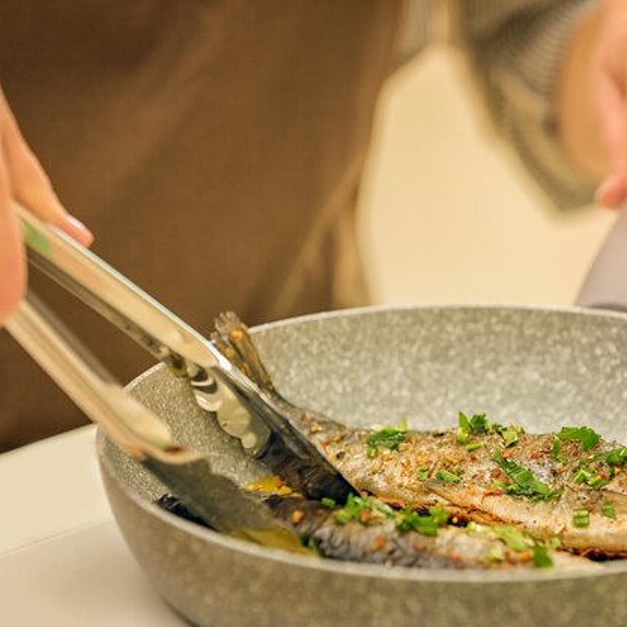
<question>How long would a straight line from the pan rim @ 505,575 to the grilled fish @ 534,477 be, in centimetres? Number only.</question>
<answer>15.0</answer>
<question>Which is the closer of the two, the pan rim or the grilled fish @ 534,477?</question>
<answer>pan rim</answer>
